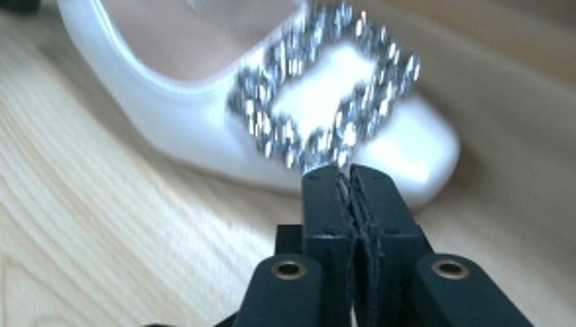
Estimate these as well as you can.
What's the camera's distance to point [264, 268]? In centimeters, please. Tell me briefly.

Approximately 7.0 cm.

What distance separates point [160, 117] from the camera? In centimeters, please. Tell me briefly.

It's about 14.3 cm away.

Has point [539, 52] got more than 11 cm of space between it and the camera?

yes

